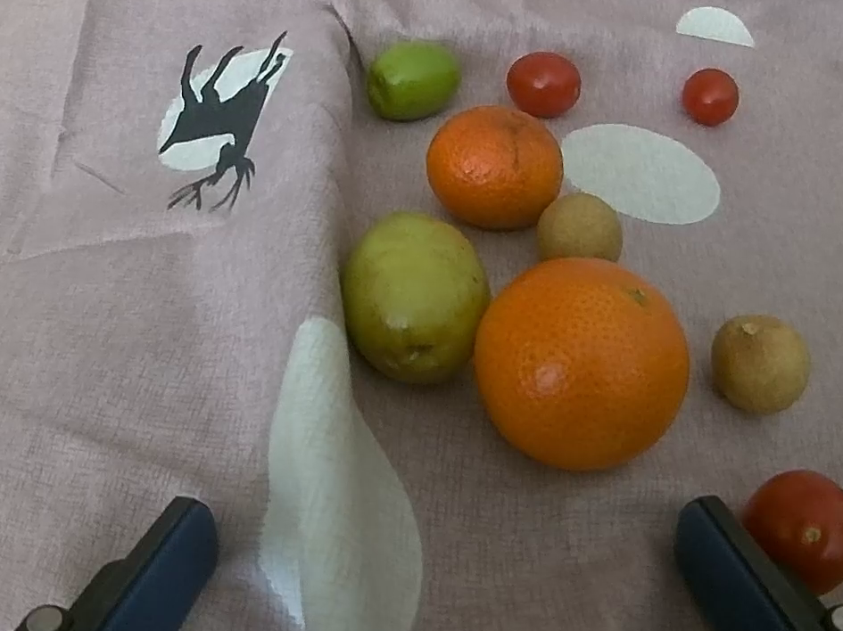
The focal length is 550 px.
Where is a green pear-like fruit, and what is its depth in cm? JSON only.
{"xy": [413, 299], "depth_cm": 11.3}
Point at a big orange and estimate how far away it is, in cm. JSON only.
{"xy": [580, 364], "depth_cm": 9.4}
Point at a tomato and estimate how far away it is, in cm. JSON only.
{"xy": [802, 530], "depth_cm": 8.4}
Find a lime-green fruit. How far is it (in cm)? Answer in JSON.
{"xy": [413, 78], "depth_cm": 19.7}
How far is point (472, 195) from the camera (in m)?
0.15
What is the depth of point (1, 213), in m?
0.18
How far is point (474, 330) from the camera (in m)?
0.12
